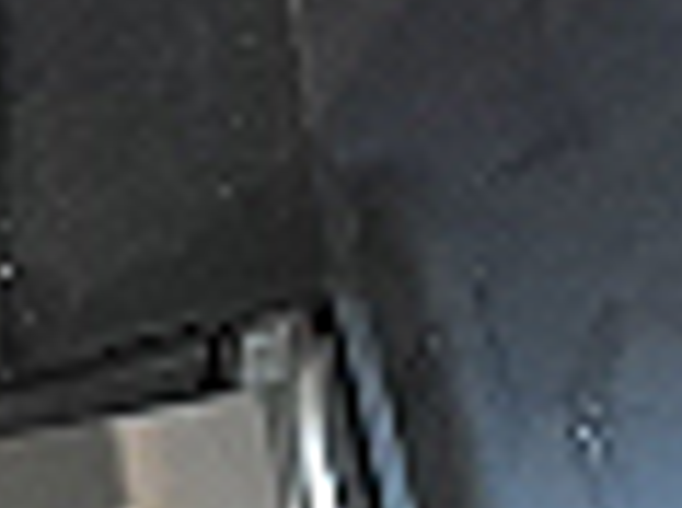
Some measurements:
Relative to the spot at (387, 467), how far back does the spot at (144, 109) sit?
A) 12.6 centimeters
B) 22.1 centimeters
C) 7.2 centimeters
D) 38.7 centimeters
A) 12.6 centimeters
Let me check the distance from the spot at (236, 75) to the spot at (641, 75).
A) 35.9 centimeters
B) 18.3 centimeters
B) 18.3 centimeters
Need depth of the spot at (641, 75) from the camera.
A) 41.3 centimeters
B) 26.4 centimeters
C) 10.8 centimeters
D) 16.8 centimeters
A) 41.3 centimeters
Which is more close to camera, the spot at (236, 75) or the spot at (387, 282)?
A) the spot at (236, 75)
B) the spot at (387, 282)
B) the spot at (387, 282)
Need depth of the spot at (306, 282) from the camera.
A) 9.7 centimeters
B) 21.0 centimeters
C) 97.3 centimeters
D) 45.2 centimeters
D) 45.2 centimeters
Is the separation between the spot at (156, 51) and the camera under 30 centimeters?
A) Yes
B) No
B) No
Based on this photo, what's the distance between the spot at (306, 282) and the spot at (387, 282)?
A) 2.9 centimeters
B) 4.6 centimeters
B) 4.6 centimeters
